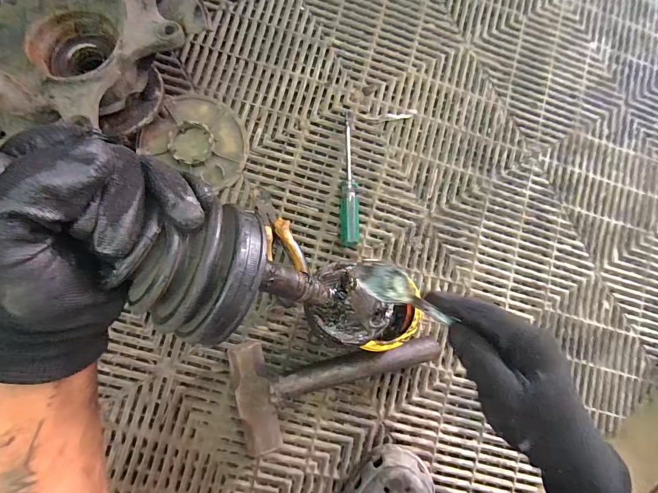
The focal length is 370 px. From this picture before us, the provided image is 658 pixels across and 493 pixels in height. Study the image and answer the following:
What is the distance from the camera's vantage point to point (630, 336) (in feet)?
1.860

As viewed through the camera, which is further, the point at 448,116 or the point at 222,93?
the point at 448,116

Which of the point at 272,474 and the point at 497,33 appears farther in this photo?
the point at 497,33

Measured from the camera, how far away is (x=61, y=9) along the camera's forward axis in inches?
14.57

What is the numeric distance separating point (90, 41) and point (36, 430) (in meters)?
0.395

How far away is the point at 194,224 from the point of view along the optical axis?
185 mm

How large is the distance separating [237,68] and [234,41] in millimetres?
39

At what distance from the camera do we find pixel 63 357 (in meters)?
0.194

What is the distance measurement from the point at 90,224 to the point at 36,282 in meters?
0.032

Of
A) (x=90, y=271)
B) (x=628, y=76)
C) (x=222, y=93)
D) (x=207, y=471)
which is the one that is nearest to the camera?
(x=90, y=271)

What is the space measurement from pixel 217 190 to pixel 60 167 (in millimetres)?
345

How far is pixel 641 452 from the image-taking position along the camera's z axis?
0.548 m

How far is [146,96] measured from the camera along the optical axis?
425mm

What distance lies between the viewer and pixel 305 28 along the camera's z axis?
1.718 feet

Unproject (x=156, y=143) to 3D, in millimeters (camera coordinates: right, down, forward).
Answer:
(-228, -136, 476)

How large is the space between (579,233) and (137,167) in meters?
0.610

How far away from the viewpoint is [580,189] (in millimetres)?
580

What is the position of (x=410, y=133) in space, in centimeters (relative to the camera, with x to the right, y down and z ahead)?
(11.7, -16.5, 53.9)

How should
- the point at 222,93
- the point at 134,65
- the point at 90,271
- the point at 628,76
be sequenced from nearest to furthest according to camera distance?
the point at 90,271, the point at 134,65, the point at 222,93, the point at 628,76

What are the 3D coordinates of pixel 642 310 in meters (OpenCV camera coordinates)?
(0.470, 0.097, 0.574)

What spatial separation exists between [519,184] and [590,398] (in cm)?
32.0

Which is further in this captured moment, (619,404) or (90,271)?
(619,404)

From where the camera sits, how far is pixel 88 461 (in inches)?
8.15
